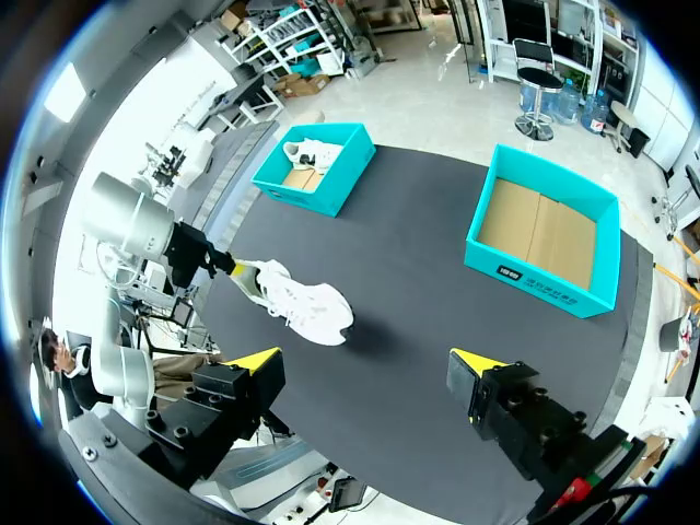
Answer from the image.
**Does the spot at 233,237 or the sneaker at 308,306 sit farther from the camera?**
The spot at 233,237

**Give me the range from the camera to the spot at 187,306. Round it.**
159 cm

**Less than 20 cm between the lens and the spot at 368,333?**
No

